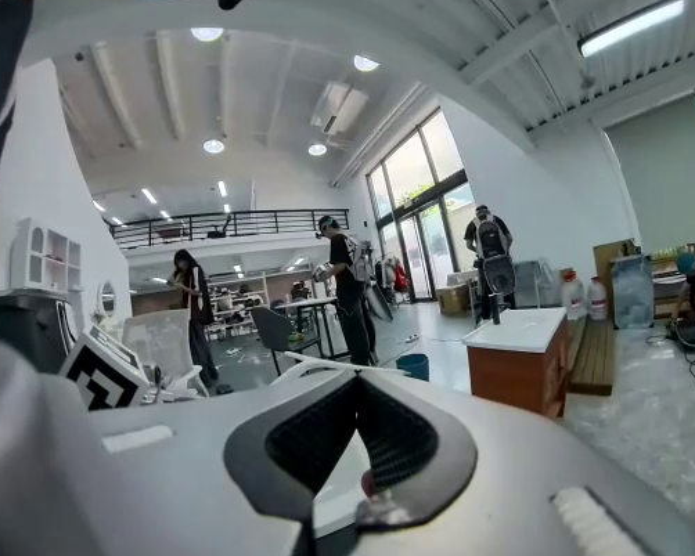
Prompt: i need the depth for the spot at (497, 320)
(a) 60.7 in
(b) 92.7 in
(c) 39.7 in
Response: (c)

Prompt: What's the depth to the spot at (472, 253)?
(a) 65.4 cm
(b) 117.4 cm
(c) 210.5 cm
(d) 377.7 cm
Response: (d)

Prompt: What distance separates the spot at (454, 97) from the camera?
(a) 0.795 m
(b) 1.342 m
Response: (b)

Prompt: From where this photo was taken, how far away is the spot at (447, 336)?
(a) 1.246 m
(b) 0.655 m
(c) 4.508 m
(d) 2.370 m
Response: (d)

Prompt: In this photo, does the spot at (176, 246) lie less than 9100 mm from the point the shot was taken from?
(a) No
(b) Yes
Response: (b)

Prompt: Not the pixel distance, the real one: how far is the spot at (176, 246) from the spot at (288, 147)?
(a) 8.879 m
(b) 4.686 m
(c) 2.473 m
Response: (b)

